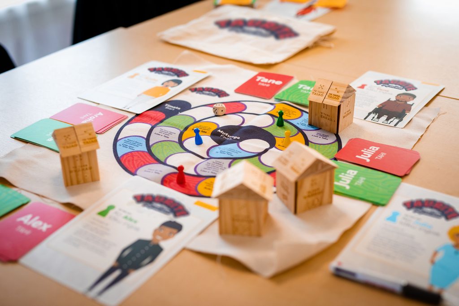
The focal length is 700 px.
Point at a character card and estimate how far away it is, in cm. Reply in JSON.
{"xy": [144, 87], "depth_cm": 102.5}
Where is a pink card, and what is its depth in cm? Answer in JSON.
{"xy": [90, 116], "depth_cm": 95.1}
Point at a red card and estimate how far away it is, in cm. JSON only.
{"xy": [378, 156], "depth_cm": 83.7}
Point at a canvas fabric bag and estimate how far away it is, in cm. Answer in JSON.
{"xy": [247, 34], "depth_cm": 119.1}
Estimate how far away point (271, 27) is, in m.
1.198
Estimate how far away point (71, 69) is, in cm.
110.1
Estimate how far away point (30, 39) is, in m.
1.495
